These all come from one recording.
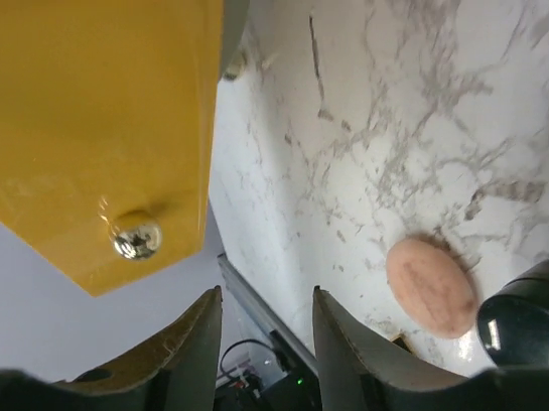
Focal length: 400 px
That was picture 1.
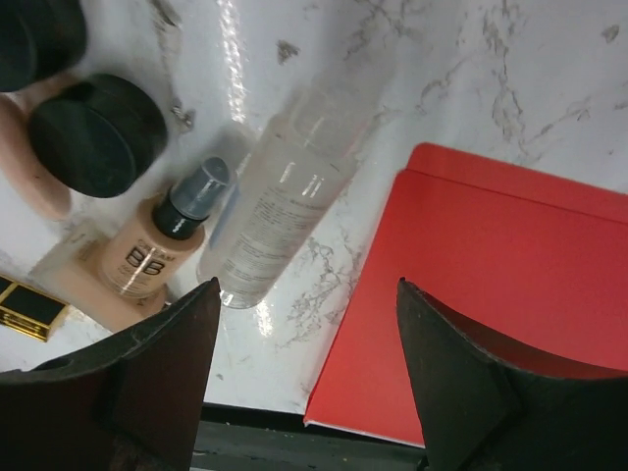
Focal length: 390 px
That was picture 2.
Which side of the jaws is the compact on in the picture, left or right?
left
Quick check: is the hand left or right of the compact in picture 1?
left
